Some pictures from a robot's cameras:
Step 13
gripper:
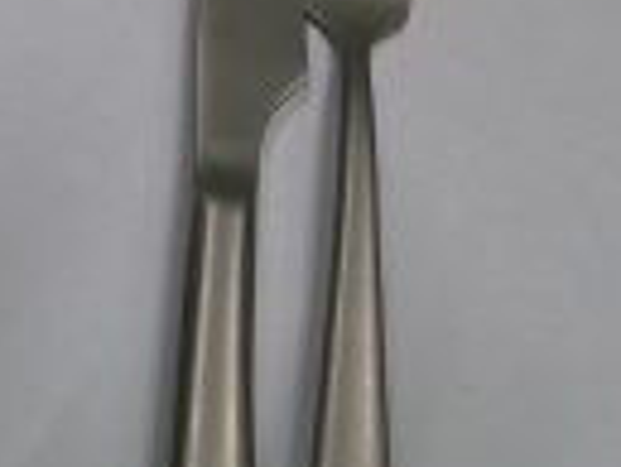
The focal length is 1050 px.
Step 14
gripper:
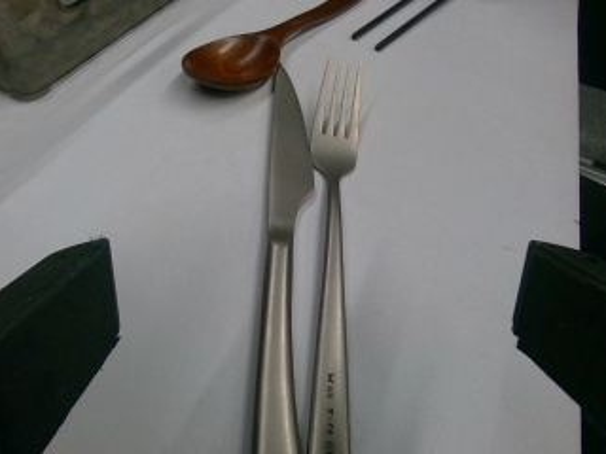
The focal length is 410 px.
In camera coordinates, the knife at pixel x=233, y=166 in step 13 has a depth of 6.9 inches.
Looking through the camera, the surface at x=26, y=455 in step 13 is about 5.7 inches away.
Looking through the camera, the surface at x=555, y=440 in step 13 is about 6.6 inches away.
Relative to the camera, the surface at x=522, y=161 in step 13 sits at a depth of 7.7 inches.
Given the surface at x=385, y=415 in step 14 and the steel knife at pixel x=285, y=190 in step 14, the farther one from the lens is the steel knife at pixel x=285, y=190 in step 14.
